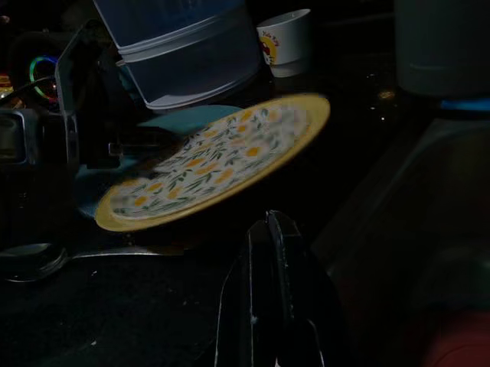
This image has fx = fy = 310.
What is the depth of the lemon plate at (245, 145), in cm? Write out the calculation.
True span ~ 21.1 cm
Edge pixels: (99, 225), (328, 101)
Span in pixels = sqrt((328 - 99)**2 + (225 - 101)**2) = 260 px
Distance = focal length * true span / span in pixels = 310 * 21.1 / 260 = 25.2 cm
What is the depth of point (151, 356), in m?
0.15
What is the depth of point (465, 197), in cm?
30.1
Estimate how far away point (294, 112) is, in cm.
27.6
